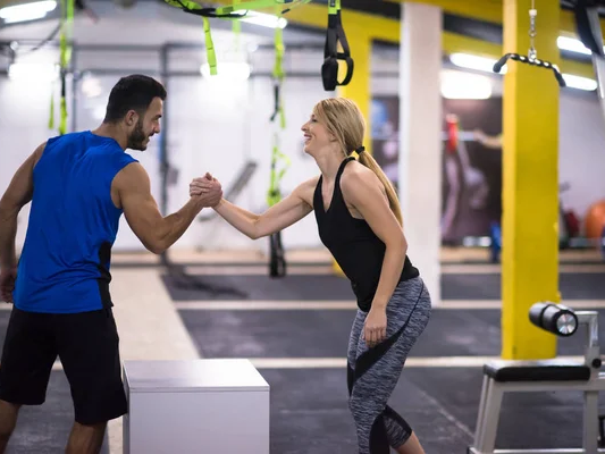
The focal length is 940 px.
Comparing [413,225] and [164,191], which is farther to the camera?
[164,191]

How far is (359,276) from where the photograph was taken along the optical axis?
301 cm

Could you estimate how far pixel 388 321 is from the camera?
9.81 feet

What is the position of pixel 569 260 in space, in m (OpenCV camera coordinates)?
(3.88, 0.49, 13.61)

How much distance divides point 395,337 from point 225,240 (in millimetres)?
11330

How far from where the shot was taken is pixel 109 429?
14.7 ft

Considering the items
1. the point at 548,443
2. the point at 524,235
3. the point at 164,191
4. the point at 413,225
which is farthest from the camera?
the point at 164,191

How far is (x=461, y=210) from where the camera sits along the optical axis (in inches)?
581

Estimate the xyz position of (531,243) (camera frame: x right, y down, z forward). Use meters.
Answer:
(1.50, 0.11, 6.11)

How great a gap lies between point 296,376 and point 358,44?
19.4ft

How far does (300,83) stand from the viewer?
47.0 ft

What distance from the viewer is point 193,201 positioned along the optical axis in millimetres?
3177

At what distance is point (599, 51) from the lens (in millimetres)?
3358

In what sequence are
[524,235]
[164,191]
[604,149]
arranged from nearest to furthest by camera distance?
1. [524,235]
2. [164,191]
3. [604,149]

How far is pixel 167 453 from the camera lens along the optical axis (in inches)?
112

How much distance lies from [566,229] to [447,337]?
8.12m

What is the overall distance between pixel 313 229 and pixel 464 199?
2.46 m

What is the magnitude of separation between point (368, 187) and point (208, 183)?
2.11ft

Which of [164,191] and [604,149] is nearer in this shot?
[164,191]

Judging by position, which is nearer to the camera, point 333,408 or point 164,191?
point 333,408

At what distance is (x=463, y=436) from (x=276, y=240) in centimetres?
192

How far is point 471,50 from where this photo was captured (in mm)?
12040

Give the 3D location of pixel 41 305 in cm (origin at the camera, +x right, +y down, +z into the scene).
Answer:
(-81, 25, 291)
